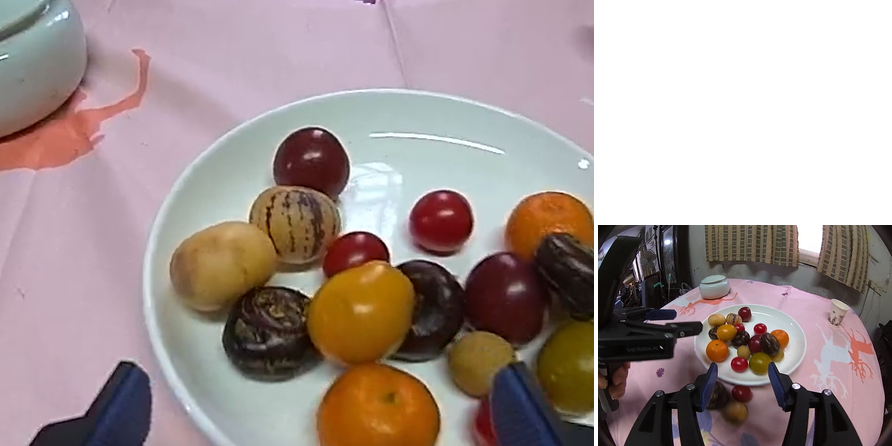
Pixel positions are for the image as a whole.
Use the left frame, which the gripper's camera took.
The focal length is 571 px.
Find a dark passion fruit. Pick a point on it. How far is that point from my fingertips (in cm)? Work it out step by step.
Where the fingertips would meet: pixel (317, 366), depth ≈ 13.1 cm
Dark passion fruit: pixel (269, 333), depth ≈ 22.3 cm
Ahead = object depth - fingertip depth = 22.3 - 13.1 = 9.2 cm
Right of the fingertips ≈ -1.9 cm
Down from the fingertips ≈ 1.1 cm
Distance = √(ahead² + right² + down²) = √(9.2² + (-1.9)² + 1.1²) = 9.5 cm
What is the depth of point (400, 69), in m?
0.40
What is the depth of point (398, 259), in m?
0.28
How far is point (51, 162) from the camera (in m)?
0.33
